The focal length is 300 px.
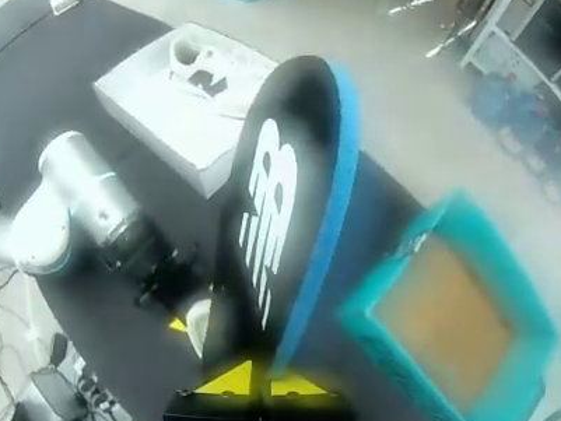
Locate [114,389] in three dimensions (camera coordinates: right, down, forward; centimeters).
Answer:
(-30.4, 31.6, 40.1)

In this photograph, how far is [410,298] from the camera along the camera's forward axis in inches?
19.94

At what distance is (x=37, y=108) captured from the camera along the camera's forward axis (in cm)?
61.8

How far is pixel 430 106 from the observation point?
72.98 inches

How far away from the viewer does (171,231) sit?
519 millimetres

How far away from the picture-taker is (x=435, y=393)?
1.039ft

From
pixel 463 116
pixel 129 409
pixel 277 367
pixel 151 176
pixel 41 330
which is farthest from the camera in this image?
pixel 463 116

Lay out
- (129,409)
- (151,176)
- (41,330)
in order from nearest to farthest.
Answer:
(129,409)
(151,176)
(41,330)

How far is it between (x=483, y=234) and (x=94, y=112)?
896 millimetres

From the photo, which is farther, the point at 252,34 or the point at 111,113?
the point at 252,34

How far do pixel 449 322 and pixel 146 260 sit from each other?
570 mm

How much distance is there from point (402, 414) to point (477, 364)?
208mm

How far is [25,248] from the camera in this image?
312 millimetres

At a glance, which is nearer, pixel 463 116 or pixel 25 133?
pixel 25 133

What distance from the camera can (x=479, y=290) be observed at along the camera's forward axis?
0.522 m

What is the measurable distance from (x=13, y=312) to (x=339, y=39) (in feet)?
9.312

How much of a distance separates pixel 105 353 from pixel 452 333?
2.231ft

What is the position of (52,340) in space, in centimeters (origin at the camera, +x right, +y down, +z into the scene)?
(-111.4, 58.9, 101.6)

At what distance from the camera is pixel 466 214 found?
0.457 m

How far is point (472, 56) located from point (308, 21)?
1.435 m

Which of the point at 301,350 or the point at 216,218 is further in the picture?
the point at 216,218

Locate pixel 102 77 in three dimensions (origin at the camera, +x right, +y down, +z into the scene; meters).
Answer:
(-0.388, -0.318, 0.532)

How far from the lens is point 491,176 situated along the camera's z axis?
5.553 feet
